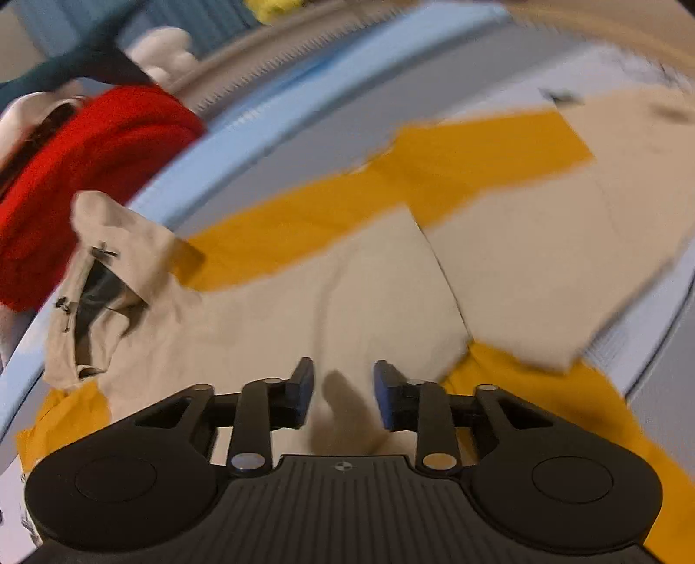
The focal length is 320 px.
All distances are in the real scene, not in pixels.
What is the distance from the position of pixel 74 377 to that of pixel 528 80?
0.75 m

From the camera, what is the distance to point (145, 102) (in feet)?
1.43

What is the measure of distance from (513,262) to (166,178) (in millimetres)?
535

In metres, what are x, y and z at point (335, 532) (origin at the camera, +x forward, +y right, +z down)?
(0.040, -0.002, 0.037)

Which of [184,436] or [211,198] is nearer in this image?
[184,436]

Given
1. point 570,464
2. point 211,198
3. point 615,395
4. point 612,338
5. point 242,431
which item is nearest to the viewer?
point 570,464

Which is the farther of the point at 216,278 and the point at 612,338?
the point at 216,278

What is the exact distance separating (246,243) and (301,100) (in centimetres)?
34.7

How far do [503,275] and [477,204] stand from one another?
2.77 inches

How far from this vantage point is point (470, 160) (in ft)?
0.88

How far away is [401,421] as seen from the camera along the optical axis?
0.308ft

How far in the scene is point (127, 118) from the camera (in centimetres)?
39.2

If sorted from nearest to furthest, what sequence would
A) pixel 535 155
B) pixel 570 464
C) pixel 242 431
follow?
pixel 570 464
pixel 242 431
pixel 535 155

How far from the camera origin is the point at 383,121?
40.4 centimetres

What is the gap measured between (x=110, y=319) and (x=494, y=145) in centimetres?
45.2

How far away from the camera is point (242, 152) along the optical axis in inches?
18.11

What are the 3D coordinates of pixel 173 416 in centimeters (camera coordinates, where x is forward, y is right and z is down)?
(7.7, -4.8, 3.4)

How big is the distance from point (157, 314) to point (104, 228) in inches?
5.35

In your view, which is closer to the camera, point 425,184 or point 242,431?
point 242,431

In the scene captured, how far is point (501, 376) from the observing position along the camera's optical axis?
0.17 meters

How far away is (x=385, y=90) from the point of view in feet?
1.51

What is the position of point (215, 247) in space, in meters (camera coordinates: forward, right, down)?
(0.331, -0.141, -0.051)

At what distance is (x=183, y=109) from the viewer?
46.5 cm
